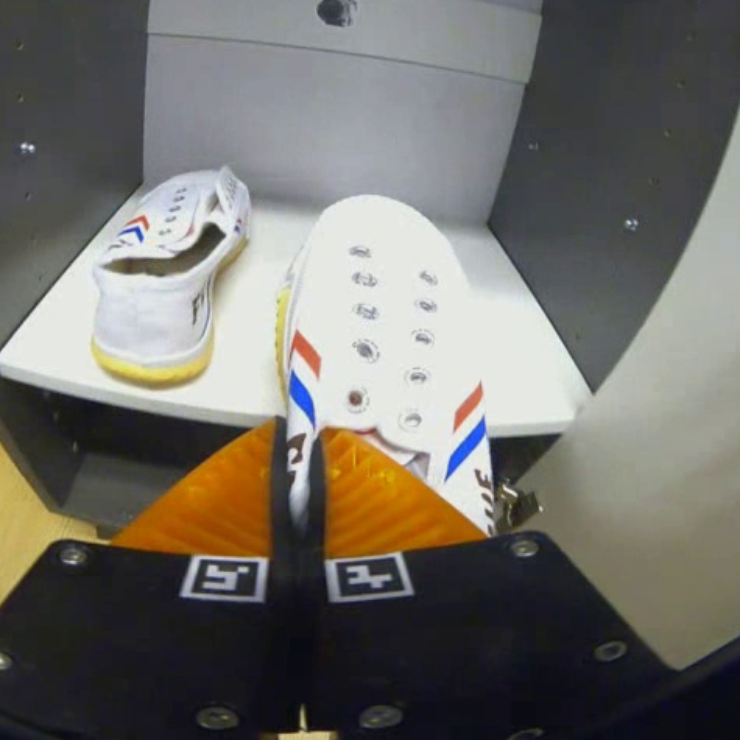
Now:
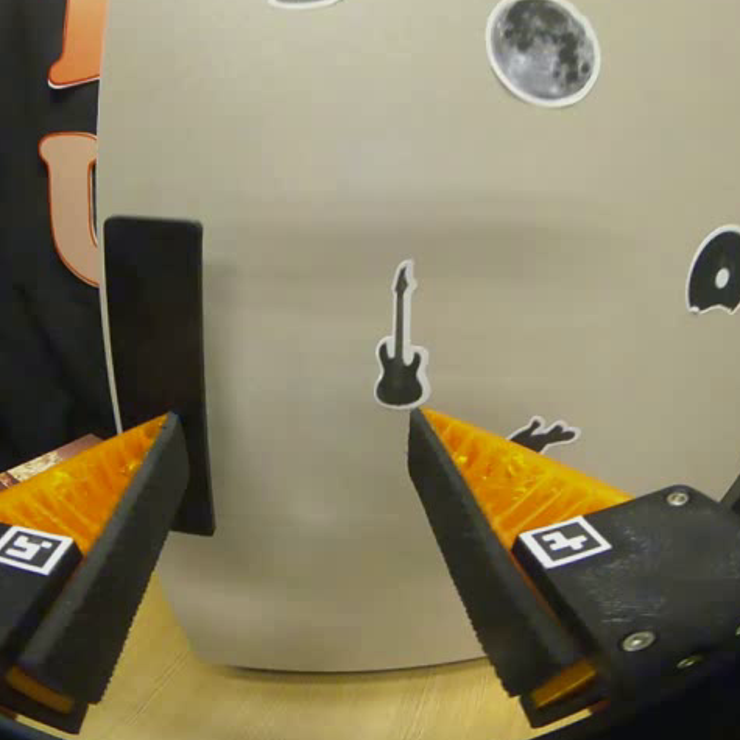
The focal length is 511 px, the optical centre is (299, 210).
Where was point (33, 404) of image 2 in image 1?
out of view
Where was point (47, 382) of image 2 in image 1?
out of view
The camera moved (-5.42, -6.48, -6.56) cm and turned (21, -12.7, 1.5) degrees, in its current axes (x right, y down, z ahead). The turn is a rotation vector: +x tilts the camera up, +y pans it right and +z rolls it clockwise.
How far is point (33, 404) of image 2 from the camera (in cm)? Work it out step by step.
Match in image 1: out of view, so can't triangulate
Depth by eye ~ 83.0 cm
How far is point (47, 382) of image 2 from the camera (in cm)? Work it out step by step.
Match in image 1: out of view, so can't triangulate
Depth by eye ~ 82.4 cm
